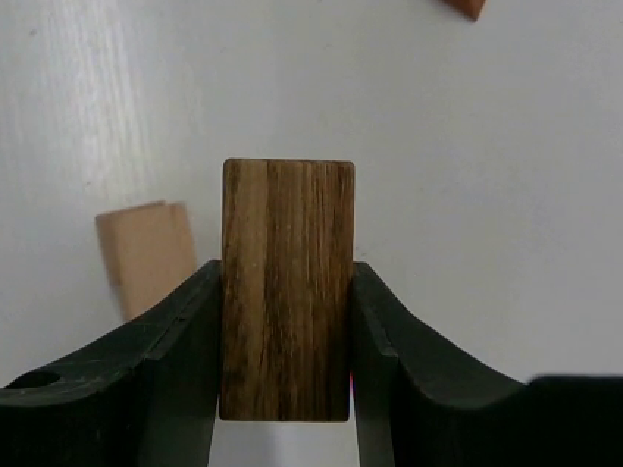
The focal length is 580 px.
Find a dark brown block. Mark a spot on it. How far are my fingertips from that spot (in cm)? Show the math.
Where the fingertips would meet: pixel (287, 275), depth ≈ 14.9 cm
Dark brown block: pixel (288, 213), depth ≈ 13.0 cm
Forward = object depth - fingertip depth = 13.0 - 14.9 = -1.9 cm
Right of the fingertips ≈ 0.1 cm
Down from the fingertips ≈ -1.6 cm
Distance = √(forward² + right² + down²) = √((-1.9)² + 0.1² + (-1.6)²) = 2.5 cm
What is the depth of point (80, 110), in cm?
26.7
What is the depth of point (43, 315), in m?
0.26
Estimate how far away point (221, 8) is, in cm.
29.2
